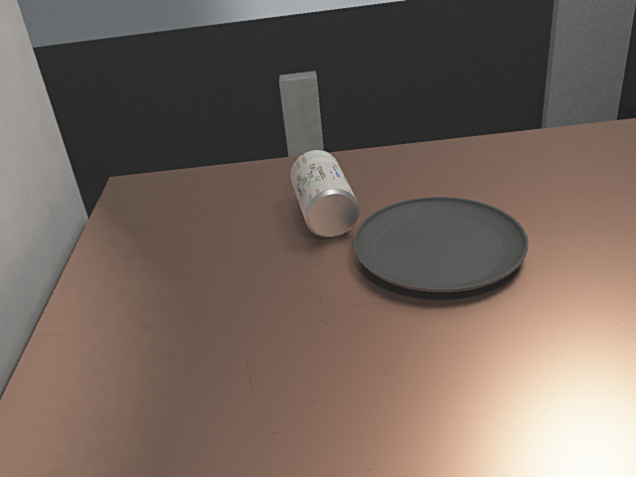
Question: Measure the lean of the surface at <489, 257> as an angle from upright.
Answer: Around 90 deg

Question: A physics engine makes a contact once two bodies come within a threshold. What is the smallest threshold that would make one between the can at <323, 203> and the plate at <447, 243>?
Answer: Around 0.7 cm

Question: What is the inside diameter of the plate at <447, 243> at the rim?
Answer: Around 18.3 cm

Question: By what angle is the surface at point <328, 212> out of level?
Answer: Around 90 deg

